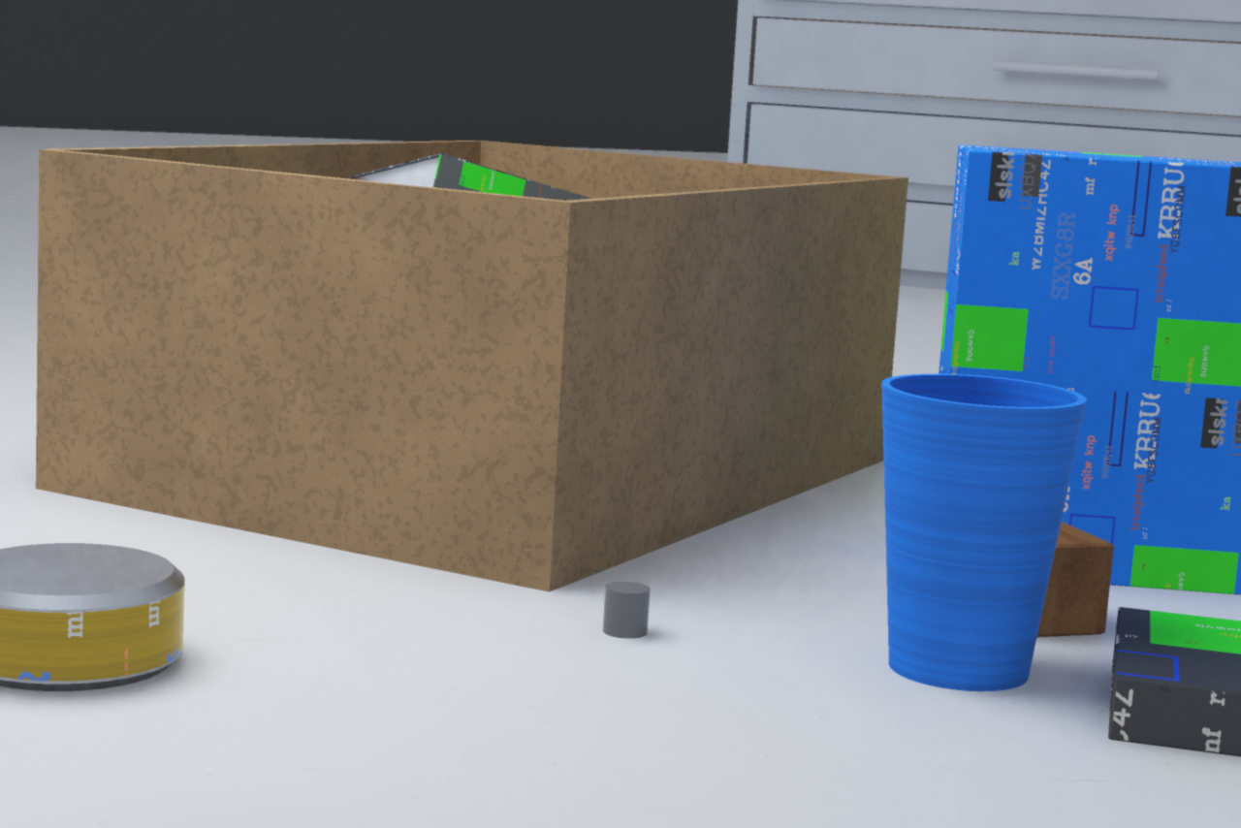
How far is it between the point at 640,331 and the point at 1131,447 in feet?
0.77

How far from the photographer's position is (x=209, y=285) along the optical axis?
3.219 ft

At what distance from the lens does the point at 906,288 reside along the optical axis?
87.74 inches

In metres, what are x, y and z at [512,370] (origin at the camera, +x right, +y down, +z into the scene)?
(-0.047, -0.019, 0.907)

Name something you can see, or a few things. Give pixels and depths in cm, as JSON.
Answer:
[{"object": "can", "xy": [87, 616], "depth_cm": 73.3}, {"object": "cup", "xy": [971, 522], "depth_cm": 78.6}]

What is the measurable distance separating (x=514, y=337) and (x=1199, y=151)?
4.548 feet

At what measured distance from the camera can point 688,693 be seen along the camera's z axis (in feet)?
2.56

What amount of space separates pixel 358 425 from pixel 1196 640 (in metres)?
0.38

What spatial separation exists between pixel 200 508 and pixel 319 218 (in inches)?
6.24

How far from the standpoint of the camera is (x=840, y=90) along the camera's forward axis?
2247mm

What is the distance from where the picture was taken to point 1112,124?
2154 millimetres

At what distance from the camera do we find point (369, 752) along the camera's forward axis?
2.282 feet

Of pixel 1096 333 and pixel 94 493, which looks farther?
pixel 94 493

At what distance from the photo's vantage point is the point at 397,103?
461.8 centimetres

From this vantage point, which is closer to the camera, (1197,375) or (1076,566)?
(1076,566)

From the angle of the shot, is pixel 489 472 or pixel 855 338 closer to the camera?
pixel 489 472

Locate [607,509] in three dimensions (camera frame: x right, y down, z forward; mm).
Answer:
(-6, 43, 950)

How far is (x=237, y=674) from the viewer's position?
2.530ft
